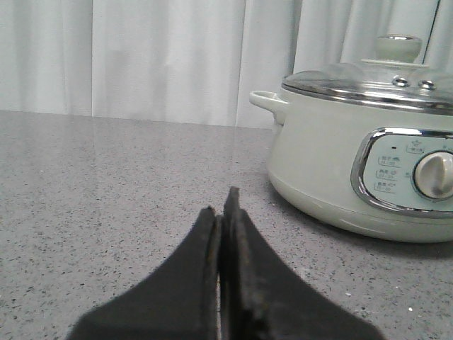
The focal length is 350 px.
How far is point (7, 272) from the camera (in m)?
0.256
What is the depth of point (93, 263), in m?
0.273
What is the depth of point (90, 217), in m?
0.344
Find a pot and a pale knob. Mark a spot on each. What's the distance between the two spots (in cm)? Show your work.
Pot: at (361, 157), depth ≈ 30.2 cm
Pale knob: at (433, 175), depth ≈ 28.2 cm
Difference in the image plane ≈ 5.2 cm
Depth difference = 30.2 - 28.2 = 2.0 cm
Distance = sqrt(difference in the image plane^2 + depth difference^2) = sqrt(5.2^2 + 2.0^2) = 5.6 cm
